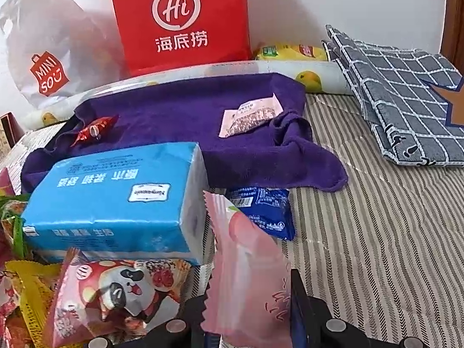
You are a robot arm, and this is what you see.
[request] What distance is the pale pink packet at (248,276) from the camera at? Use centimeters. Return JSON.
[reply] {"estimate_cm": 8.7}
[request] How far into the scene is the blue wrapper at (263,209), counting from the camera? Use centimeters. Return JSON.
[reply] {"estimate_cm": 19.9}
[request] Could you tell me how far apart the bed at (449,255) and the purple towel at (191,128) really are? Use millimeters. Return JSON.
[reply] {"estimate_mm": 317}
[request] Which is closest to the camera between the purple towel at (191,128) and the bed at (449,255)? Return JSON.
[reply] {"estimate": "bed"}
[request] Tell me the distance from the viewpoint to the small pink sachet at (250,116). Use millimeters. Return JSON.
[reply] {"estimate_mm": 285}
